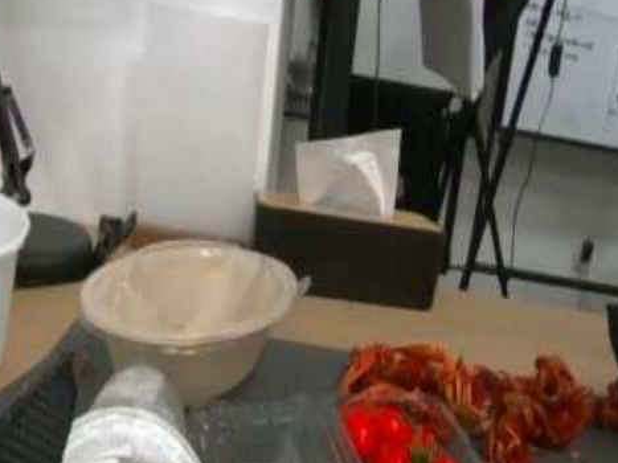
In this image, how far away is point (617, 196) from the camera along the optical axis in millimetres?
2864

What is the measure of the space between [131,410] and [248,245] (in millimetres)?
532

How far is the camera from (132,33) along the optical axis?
825 mm

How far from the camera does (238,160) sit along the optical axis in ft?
2.68

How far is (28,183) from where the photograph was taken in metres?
0.86

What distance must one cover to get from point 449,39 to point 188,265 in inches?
40.12

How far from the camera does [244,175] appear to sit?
0.82m

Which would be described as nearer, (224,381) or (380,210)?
(224,381)

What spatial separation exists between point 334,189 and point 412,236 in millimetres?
101

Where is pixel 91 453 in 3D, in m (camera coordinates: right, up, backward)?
(-0.097, -0.074, -0.278)

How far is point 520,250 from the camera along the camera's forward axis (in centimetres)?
290.8

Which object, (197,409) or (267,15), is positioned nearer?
(197,409)

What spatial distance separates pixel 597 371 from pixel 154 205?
0.55 m

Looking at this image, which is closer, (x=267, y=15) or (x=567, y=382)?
(x=567, y=382)

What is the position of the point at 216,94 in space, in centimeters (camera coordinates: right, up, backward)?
(-11.6, 12.6, -80.4)

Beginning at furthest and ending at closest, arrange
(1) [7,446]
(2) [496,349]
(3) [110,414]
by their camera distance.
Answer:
(2) [496,349] → (3) [110,414] → (1) [7,446]

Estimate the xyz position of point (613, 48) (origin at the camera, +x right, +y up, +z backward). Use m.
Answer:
(1.173, 0.527, -2.568)

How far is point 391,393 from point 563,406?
162mm

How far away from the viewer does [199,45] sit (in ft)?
2.61

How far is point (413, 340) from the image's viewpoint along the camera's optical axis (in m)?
0.71

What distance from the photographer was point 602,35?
100.79 inches

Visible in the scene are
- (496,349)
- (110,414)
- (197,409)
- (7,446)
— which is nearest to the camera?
(7,446)

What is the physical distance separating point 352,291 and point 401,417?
0.966 feet
